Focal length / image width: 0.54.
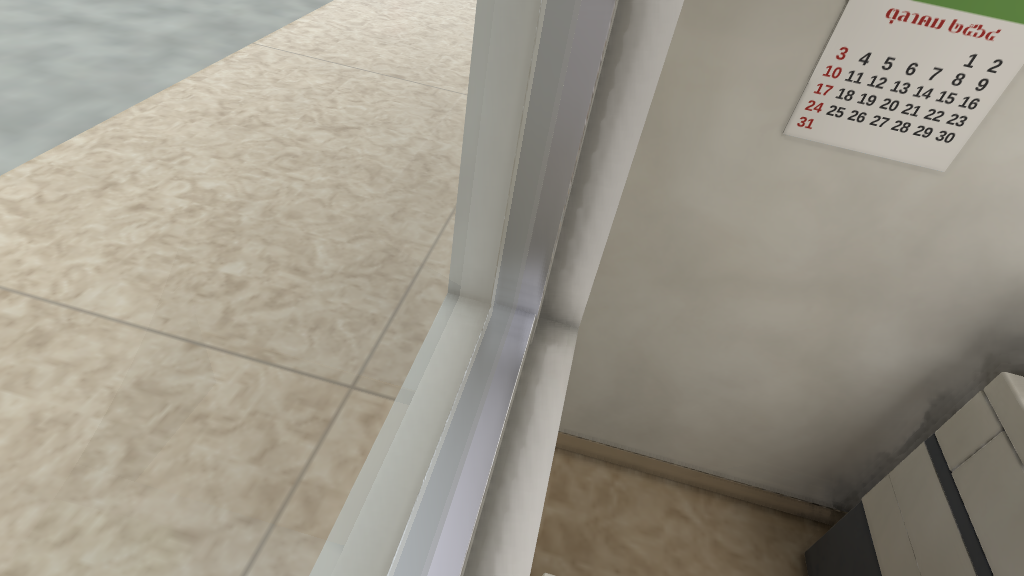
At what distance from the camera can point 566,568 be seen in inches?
69.74

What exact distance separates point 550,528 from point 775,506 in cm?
82.6

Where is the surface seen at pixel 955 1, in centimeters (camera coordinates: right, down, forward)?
(78.9, -50.9, 101.5)

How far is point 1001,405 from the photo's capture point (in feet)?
4.21

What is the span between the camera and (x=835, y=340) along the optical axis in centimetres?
153.3

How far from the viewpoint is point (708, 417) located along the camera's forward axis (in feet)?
6.00

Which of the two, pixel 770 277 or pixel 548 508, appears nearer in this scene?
pixel 770 277

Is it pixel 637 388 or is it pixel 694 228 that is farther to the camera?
pixel 637 388

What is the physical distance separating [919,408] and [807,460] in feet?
1.23

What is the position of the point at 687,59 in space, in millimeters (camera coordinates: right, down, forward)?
(362, -471, 1177)

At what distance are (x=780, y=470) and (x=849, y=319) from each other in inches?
26.83

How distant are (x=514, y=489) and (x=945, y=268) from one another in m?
1.35

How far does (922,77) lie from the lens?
110.0 centimetres

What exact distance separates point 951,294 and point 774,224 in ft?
1.52

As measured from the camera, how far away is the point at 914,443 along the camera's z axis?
66.96 inches

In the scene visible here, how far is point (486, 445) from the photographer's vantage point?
444mm

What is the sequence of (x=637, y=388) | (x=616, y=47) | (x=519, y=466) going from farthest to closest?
1. (x=637, y=388)
2. (x=519, y=466)
3. (x=616, y=47)

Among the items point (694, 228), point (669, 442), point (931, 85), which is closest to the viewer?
point (931, 85)

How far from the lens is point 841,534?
5.720ft

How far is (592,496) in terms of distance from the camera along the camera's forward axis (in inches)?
77.48

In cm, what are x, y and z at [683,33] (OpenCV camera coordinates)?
(34.5, -51.2, 114.9)

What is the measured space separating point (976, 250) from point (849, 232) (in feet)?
0.89

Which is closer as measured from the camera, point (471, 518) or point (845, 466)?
point (471, 518)
